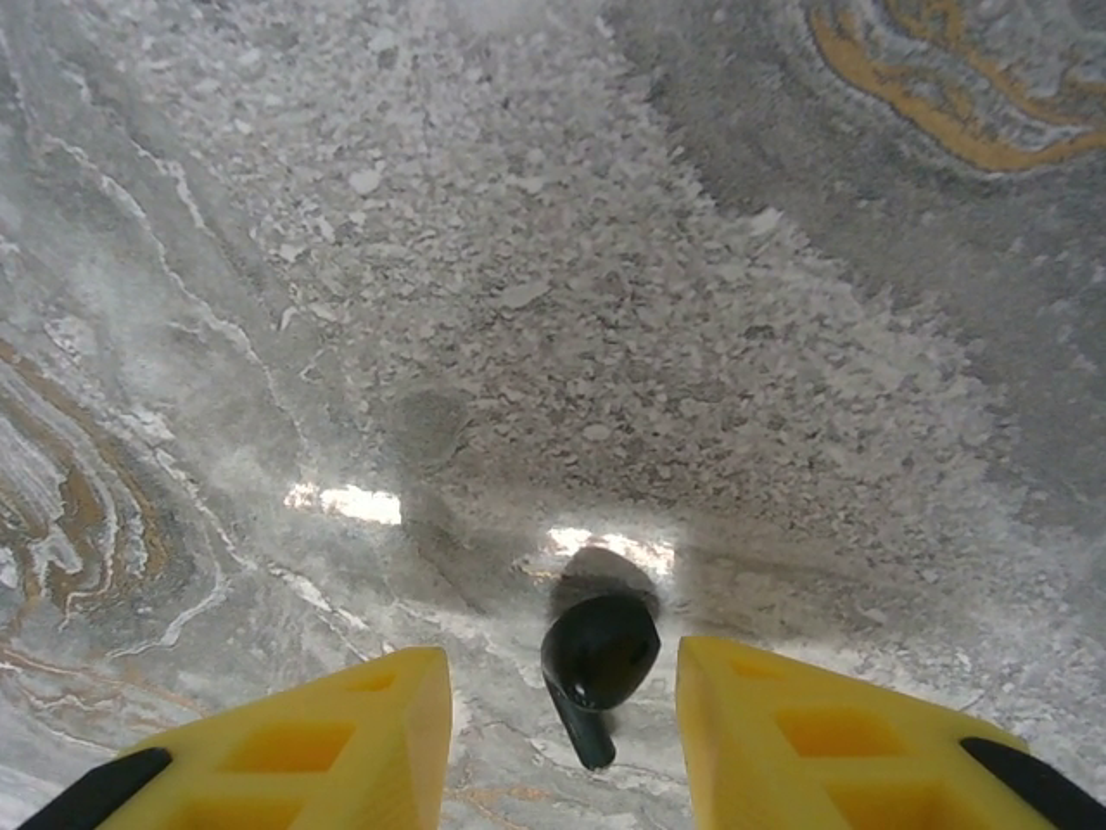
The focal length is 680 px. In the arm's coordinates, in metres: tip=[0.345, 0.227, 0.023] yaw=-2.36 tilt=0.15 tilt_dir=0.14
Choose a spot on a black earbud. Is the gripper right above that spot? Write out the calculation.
Black earbud: at (598, 657)
Where the gripper would land: (562, 671)
Offset right in the picture ≈ 0.006 m
Offset up in the picture ≈ 0.003 m
Picture right, in the arm's axes = (cos(yaw), sin(yaw)) = (cos(-2.36), sin(-2.36)) = (-0.710, -0.704)
Picture up, in the arm's axes = (-sin(yaw), cos(yaw)) = (0.704, -0.710)
Move = offset right * picture right + offset up * picture up = 0.006 * (-0.710, -0.704) + 0.003 * (0.704, -0.710) = (-0.002, -0.006) m
Target = tip + move = (0.345, 0.227) + (-0.002, -0.006) = (0.343, 0.221) m
Distance to move = sqrt((-0.002)^2 + (-0.006)^2) = 0.006 m
Lined up (within 0.02 m)? 0.006 < 0.02, so yes
